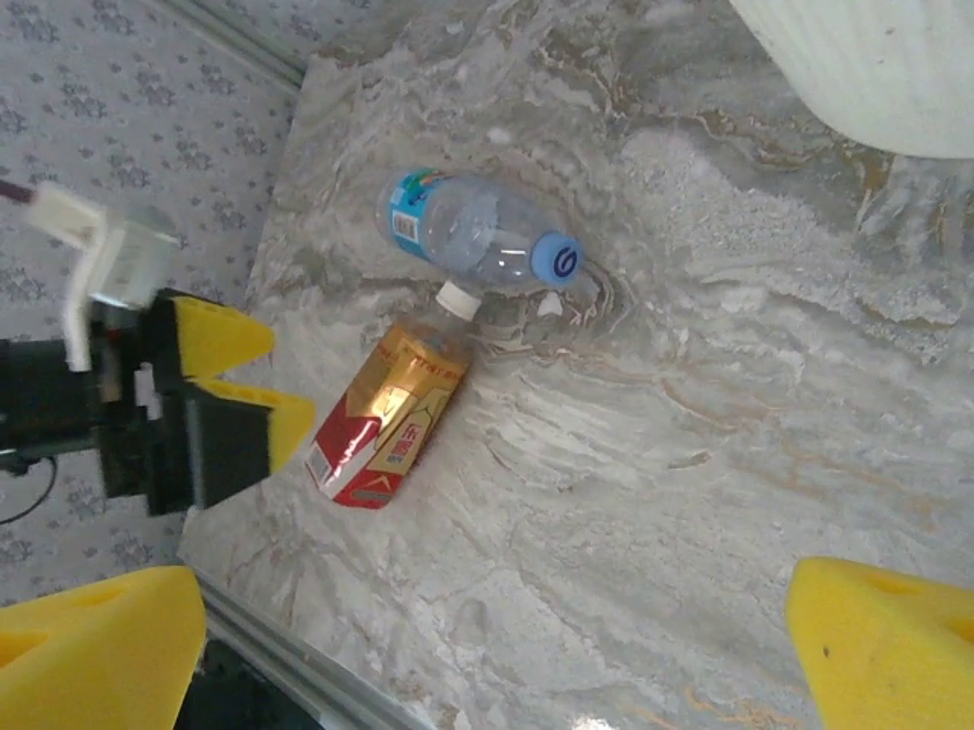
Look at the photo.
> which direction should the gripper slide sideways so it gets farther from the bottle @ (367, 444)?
Right
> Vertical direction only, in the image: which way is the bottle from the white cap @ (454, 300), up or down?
Down
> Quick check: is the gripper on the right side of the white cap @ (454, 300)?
Yes
